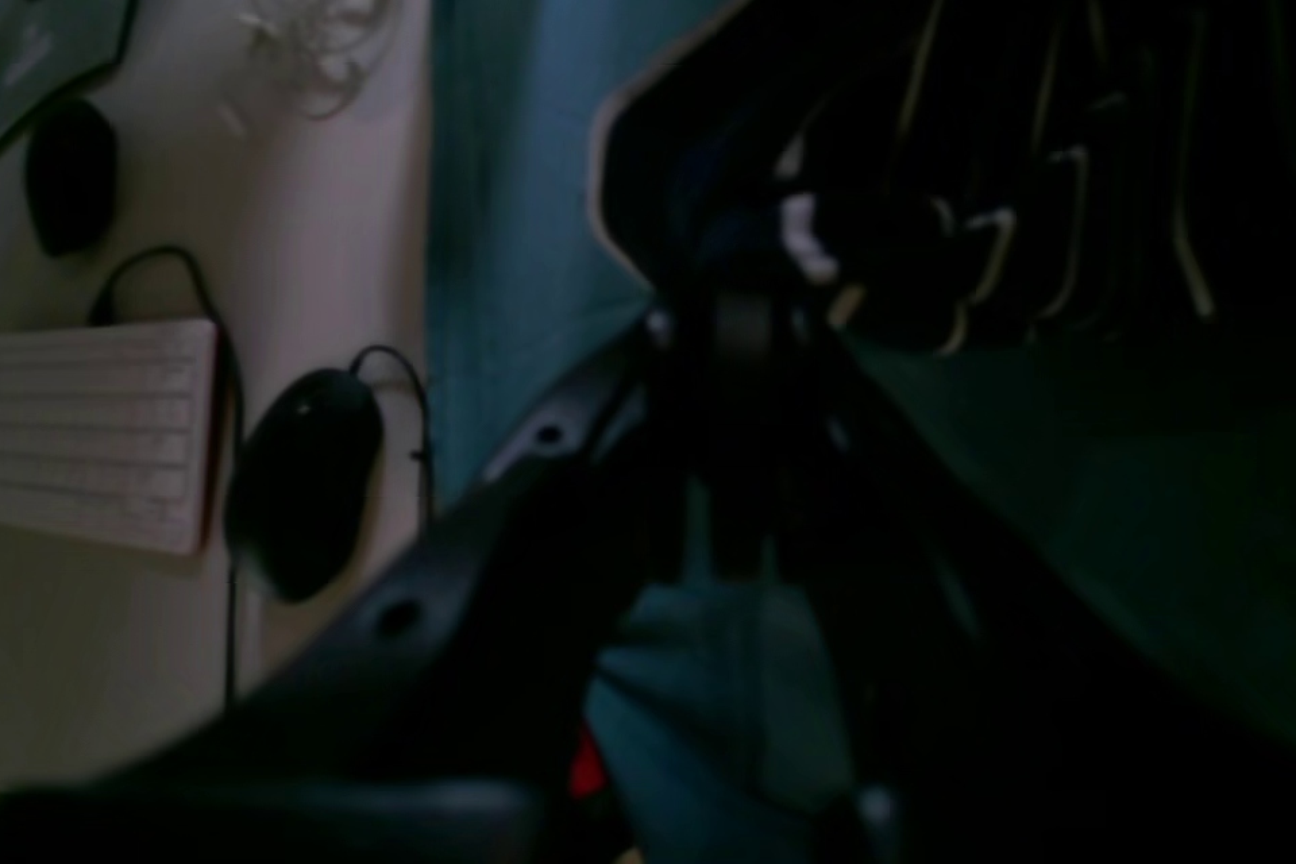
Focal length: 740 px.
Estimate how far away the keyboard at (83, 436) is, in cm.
44.2
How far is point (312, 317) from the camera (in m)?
0.375
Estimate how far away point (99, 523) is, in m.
0.421
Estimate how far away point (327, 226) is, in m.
0.383
